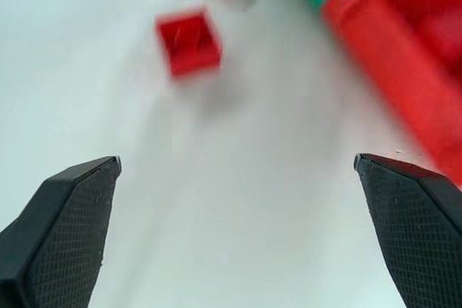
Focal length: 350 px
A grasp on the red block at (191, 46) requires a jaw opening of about 1.3 inches.
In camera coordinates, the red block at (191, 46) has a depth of 8.2 inches.
